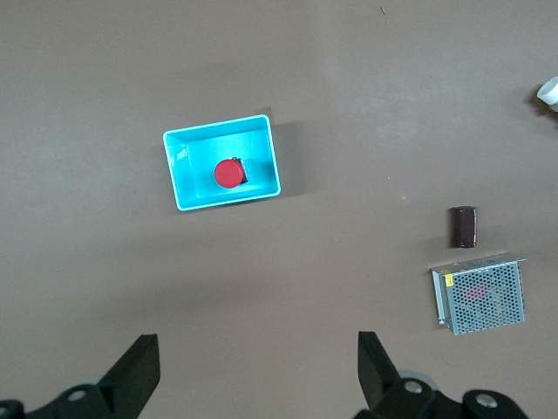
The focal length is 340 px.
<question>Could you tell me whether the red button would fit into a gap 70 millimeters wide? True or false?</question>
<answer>true</answer>
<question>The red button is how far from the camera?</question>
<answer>about 446 millimeters</answer>
